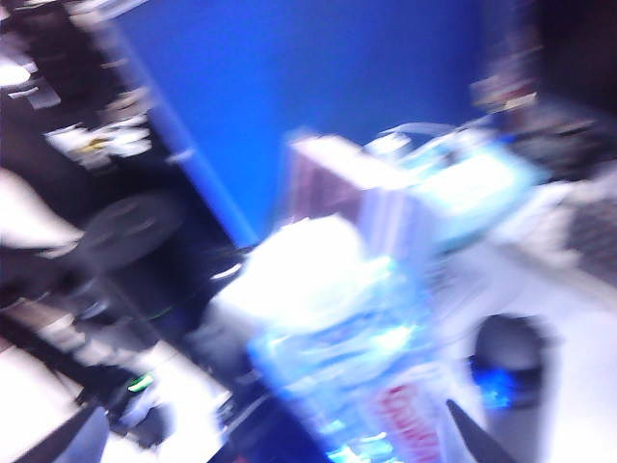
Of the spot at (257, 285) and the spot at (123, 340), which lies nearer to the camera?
spot at (257, 285)
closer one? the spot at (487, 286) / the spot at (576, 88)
spot at (576, 88)
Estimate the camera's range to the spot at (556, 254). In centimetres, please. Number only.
59.1
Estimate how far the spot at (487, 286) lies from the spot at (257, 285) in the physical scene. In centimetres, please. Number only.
52.3
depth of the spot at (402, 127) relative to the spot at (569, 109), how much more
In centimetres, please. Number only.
25.9
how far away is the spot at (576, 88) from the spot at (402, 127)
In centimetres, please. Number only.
32.4
